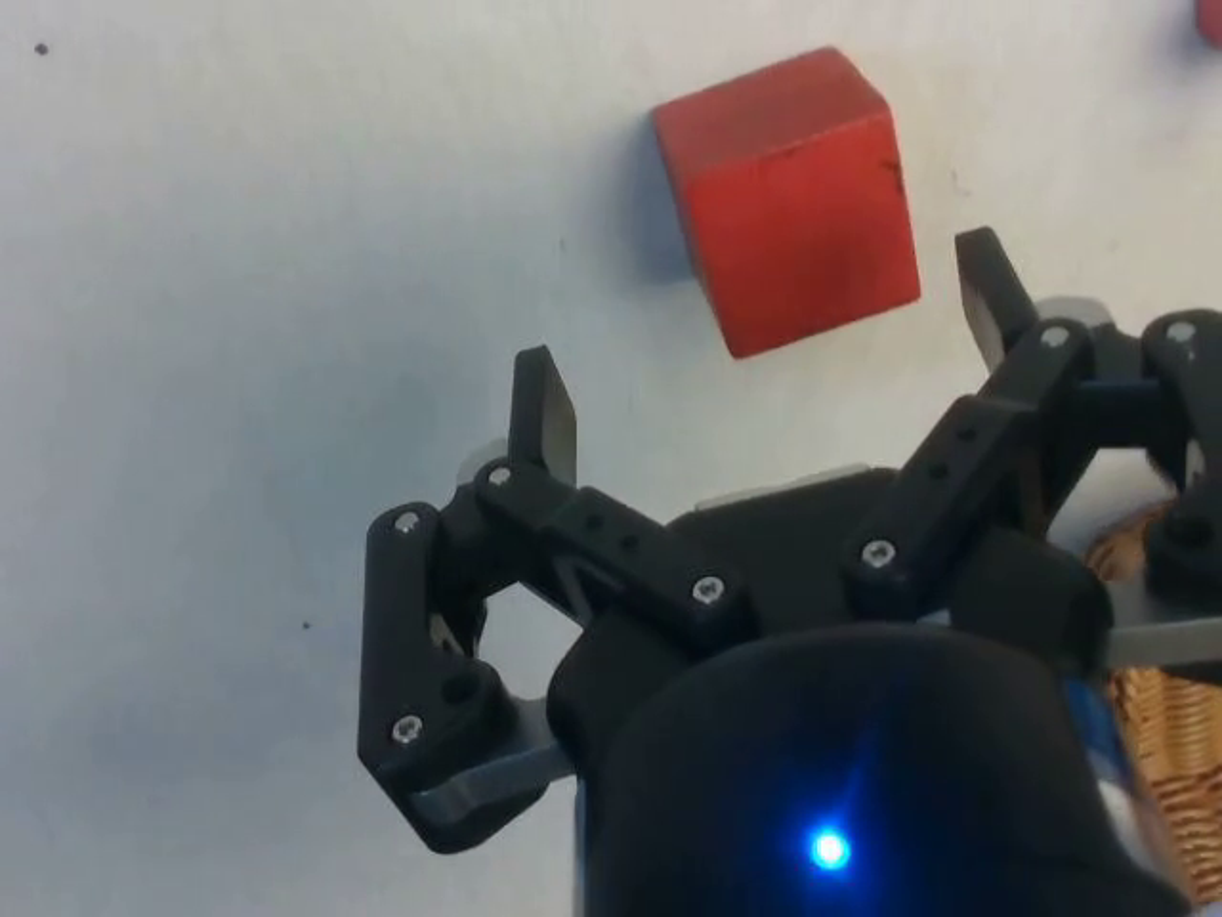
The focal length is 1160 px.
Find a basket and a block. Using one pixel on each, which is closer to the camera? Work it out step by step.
Basket: pixel (1169, 715), depth ≈ 43.7 cm
Block: pixel (783, 153), depth ≈ 25.6 cm
Depths: 25.6 < 43.7
Closer: block
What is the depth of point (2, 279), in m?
0.303
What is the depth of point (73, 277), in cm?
30.5
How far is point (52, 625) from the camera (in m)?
0.369
